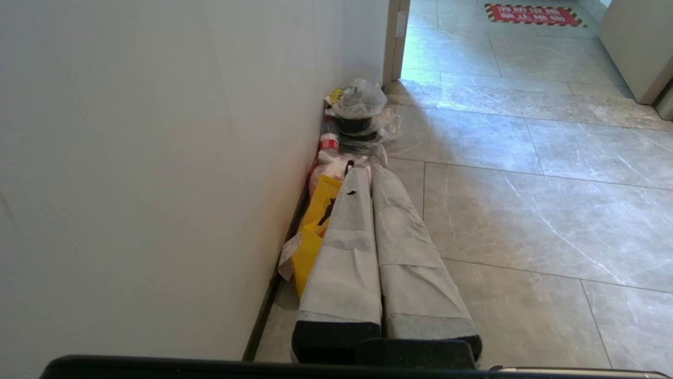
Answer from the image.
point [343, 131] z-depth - 1.2 m.
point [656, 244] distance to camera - 1.0 m.
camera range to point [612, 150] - 1.3 m.
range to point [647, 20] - 1.6 m.
